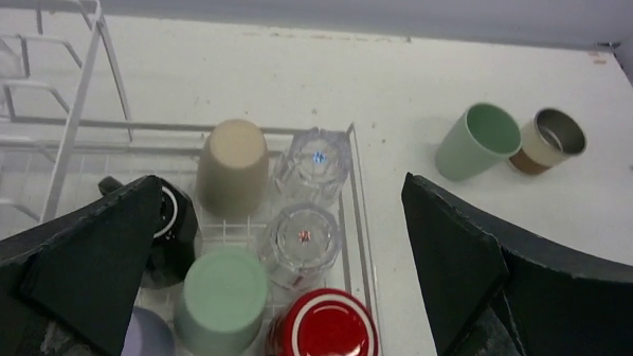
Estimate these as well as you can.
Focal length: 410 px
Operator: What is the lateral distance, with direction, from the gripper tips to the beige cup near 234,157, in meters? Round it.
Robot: 0.05 m left
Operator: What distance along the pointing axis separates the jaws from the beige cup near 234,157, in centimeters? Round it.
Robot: 15 cm
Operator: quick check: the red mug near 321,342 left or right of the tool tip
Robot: Right
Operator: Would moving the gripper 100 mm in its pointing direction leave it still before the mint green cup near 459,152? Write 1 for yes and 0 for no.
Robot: 1
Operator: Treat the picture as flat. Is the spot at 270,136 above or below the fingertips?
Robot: Above
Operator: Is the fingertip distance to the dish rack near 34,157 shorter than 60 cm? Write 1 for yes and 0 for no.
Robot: 1
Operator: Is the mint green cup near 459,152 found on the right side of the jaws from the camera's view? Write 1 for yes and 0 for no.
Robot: 1
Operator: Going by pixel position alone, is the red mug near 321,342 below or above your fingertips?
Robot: Below
